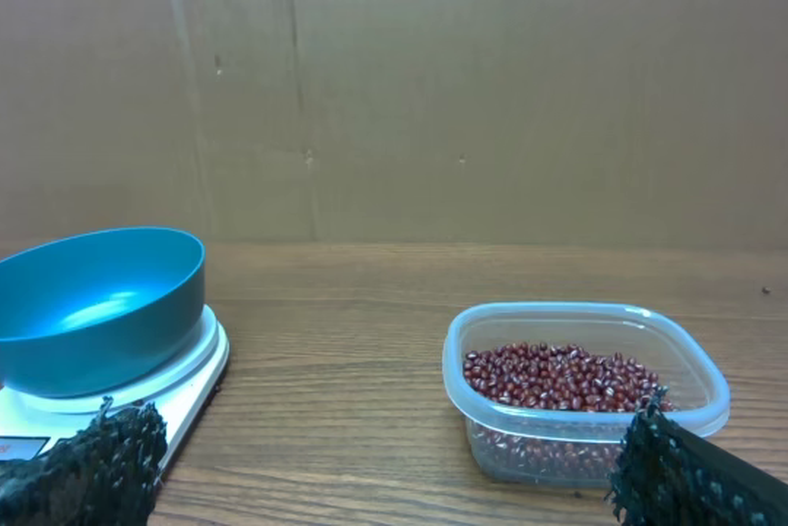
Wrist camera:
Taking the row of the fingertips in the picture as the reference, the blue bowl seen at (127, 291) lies above it.
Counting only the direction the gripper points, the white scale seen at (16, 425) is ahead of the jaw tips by 16.9 centimetres.
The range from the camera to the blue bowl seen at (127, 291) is 42.1 centimetres.
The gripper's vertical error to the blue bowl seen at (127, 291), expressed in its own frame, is 12.8 centimetres down.
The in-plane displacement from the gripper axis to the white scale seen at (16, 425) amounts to 25.8 centimetres left and 16.2 centimetres down.
